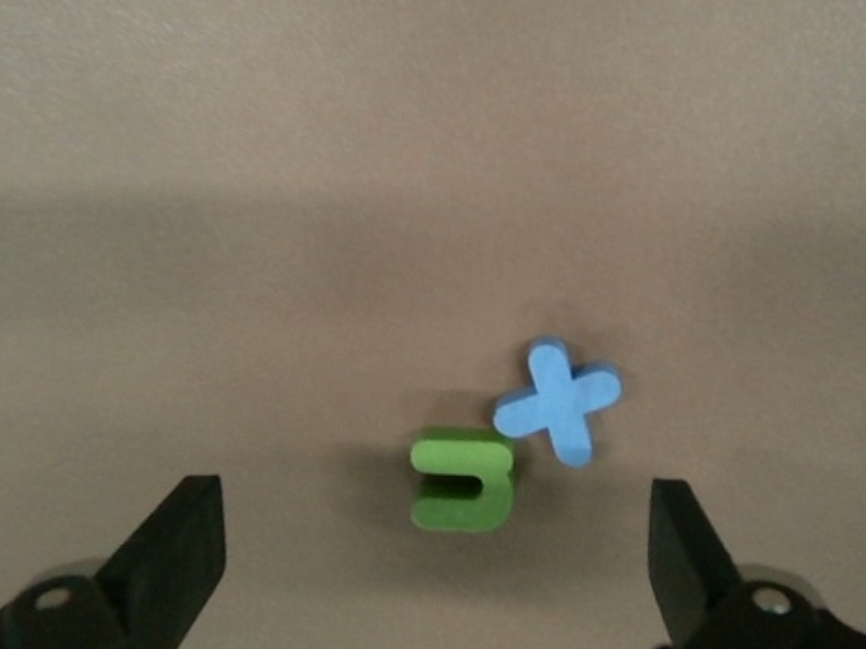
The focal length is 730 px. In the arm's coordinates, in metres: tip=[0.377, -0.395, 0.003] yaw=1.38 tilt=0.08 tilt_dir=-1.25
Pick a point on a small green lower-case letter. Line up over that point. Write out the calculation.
Small green lower-case letter: pixel (465, 495)
Spot straight below the gripper: (439, 510)
Gap right in the image ≈ 0.007 m
Gap up in the image ≈ 0.002 m
Image right, in the arm's axes = (cos(yaw), sin(yaw)) = (cos(1.38), sin(1.38)) = (0.190, 0.982)
Image up, in the arm's axes = (-sin(yaw), cos(yaw)) = (-0.982, 0.190)
Move = gap right · image right + gap up · image up = 0.007 · (0.190, 0.982) + 0.002 · (-0.982, 0.190) = (-0.001, 0.007) m
New position = tip + move = (0.377, -0.395) + (-0.001, 0.007) = (0.376, -0.388) m
Distance to move = √((-0.001)² + 0.007²) = 0.007 m
Already lined up (within 0.02 m)? 0.007 < 0.02, so yes
